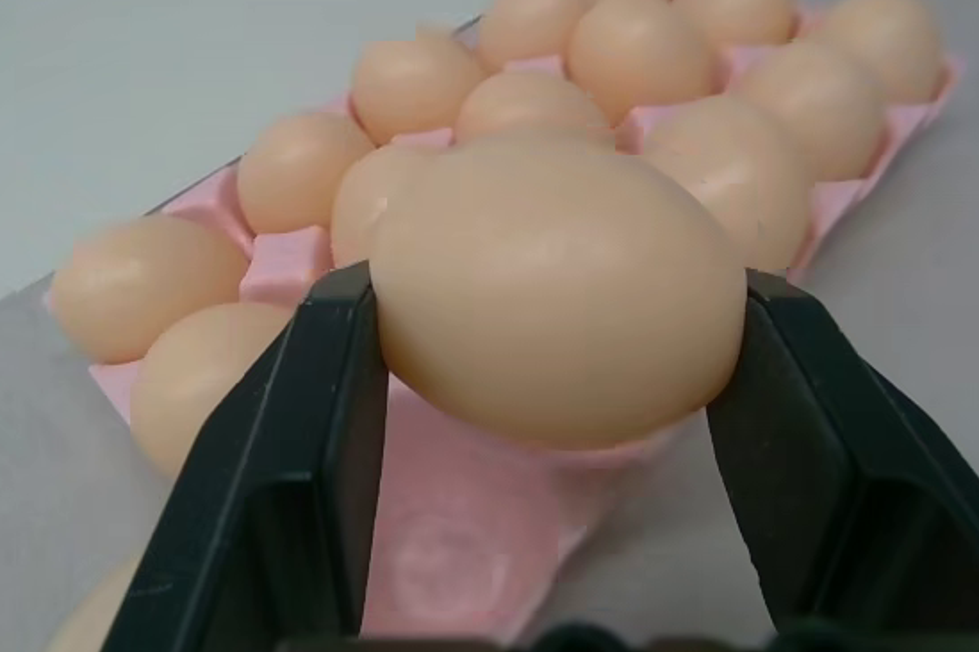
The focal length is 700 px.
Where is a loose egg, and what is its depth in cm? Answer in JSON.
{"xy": [551, 241], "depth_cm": 7.8}
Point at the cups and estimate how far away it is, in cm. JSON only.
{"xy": [453, 528], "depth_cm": 13.2}
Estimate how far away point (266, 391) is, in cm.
7.0
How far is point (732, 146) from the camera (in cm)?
14.6
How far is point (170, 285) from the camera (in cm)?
15.2
